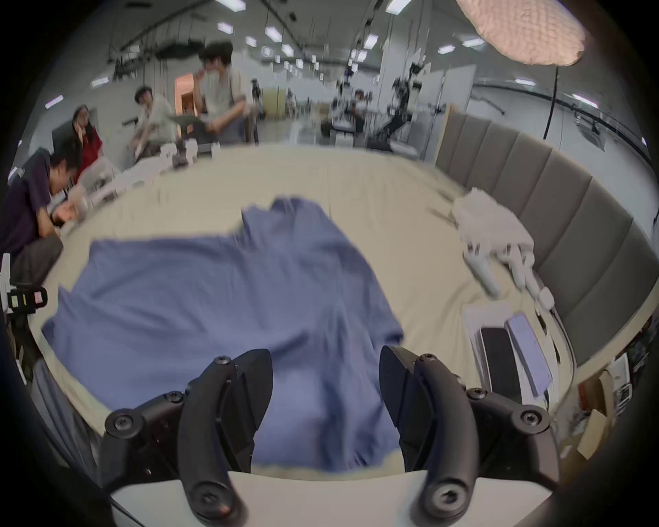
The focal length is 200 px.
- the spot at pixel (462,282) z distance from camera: 31 centimetres.
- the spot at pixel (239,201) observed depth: 42 centimetres.
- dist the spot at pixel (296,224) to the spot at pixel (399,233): 21 centimetres.
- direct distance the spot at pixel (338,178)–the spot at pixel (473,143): 64 centimetres.
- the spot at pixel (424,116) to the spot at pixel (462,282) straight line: 382 centimetres.
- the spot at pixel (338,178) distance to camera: 56 centimetres.
